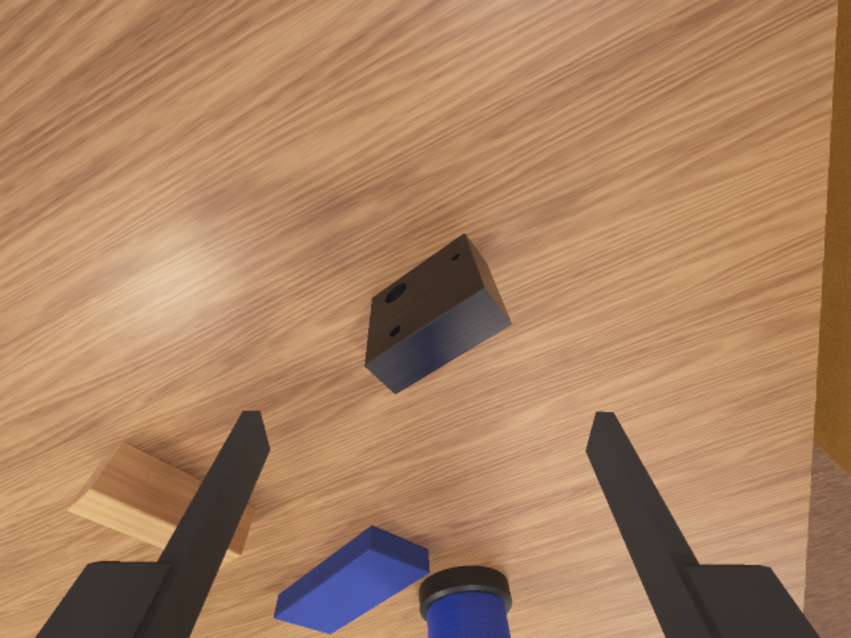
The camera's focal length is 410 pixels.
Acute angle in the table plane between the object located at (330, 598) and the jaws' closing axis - 48°
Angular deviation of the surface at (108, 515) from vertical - 90°
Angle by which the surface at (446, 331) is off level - 0°
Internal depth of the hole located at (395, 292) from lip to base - 3 millimeters
